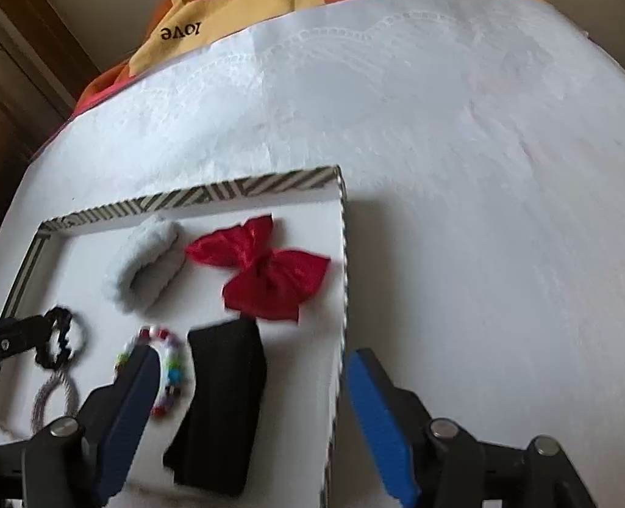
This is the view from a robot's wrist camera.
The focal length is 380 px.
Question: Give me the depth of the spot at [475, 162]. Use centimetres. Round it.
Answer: around 28 cm

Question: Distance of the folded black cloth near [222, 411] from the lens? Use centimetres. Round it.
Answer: around 19 cm

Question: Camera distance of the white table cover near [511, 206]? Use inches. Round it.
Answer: around 10 in

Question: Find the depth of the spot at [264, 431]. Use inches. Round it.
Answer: around 8 in

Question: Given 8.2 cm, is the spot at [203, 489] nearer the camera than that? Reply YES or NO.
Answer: NO

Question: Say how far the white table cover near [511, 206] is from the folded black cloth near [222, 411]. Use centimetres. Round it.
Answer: around 24 cm

